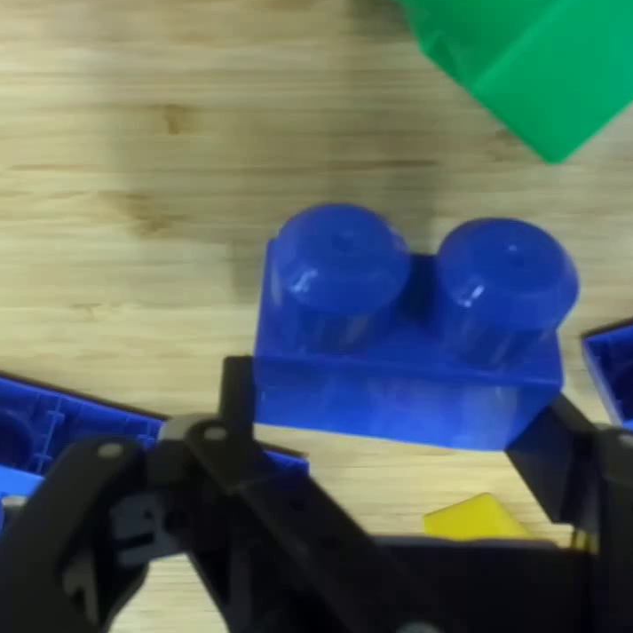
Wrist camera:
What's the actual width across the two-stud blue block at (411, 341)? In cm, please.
Approx. 4.3cm

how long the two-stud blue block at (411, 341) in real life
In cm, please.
Approx. 6.3cm

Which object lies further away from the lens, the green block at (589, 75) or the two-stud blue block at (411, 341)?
The two-stud blue block

